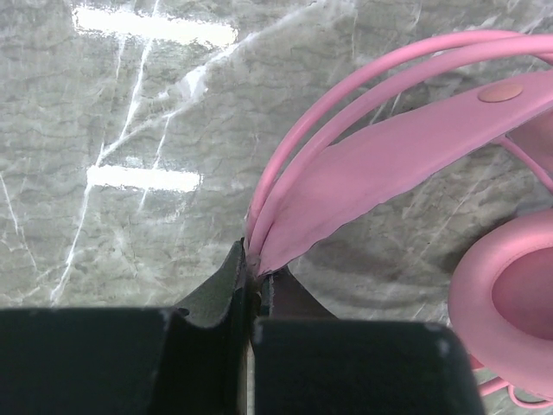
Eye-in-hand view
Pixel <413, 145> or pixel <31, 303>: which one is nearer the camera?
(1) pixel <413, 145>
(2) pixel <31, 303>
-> (1)
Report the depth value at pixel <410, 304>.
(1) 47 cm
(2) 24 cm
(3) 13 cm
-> (2)
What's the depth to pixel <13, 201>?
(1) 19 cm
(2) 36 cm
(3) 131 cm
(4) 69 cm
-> (1)
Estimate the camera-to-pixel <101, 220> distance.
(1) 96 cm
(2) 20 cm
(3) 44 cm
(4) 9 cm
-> (2)
